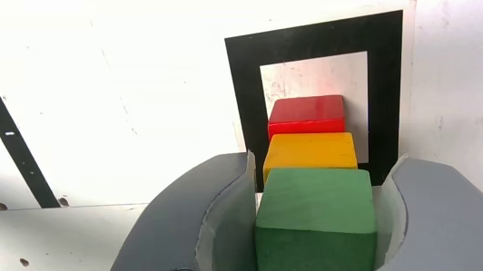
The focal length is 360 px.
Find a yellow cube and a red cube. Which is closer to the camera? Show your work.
Yellow cube: pixel (323, 150), depth ≈ 16.6 cm
Red cube: pixel (311, 113), depth ≈ 19.1 cm
Depths: 16.6 < 19.1
Closer: yellow cube
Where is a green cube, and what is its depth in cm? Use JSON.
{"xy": [315, 219], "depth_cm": 11.5}
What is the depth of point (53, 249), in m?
0.33
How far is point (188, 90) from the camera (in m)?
0.23
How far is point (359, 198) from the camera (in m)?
0.12
